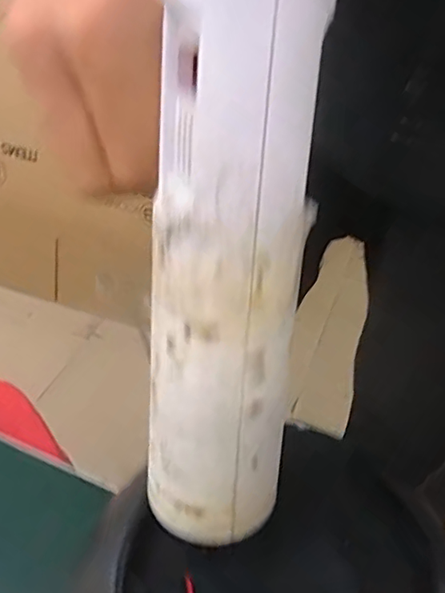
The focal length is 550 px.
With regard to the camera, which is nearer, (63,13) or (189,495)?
(63,13)

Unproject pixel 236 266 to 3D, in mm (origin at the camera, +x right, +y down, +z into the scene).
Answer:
(3, -7, 124)

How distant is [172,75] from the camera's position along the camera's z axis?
0.128 m

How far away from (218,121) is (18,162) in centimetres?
123.9

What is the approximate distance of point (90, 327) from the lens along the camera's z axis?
1.324 m

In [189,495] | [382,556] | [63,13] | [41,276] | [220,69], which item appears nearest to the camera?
[220,69]

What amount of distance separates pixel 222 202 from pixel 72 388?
1167mm

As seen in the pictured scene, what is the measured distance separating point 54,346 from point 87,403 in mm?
181

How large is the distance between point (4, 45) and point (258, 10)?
1215 mm

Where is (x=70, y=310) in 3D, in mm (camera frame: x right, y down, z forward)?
(-368, 27, 1350)

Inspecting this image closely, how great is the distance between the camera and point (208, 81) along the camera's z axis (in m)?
0.108

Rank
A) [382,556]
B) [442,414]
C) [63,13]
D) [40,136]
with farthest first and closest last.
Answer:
[40,136] → [442,414] → [382,556] → [63,13]

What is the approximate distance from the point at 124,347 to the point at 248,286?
117.9cm

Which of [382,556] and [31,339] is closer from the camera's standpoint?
[382,556]

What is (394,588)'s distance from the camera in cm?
18.2

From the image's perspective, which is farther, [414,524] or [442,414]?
[442,414]

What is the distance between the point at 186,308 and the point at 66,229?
1.222m

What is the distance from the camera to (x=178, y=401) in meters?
0.144

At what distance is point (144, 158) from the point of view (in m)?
0.160

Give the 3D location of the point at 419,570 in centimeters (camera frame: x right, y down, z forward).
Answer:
(6.1, 8.3, 18.2)

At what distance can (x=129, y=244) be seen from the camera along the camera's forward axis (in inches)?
50.50

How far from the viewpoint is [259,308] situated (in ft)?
0.430

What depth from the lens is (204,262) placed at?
0.411ft
